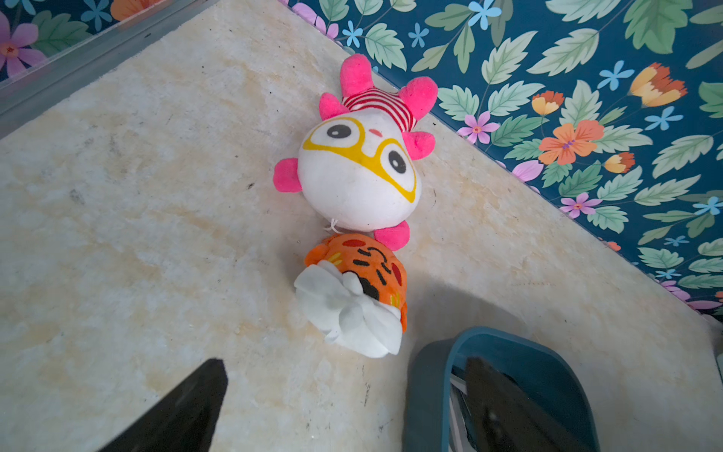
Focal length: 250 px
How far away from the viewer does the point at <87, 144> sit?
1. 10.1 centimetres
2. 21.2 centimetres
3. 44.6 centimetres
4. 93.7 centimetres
2.
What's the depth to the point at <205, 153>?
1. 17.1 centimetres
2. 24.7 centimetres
2.
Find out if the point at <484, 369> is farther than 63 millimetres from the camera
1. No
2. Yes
2.
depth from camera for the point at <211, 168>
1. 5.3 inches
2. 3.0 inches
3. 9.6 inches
3.
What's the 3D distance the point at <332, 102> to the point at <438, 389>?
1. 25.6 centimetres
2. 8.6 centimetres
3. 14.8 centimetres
1.
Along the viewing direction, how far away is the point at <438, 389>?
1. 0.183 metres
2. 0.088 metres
1.
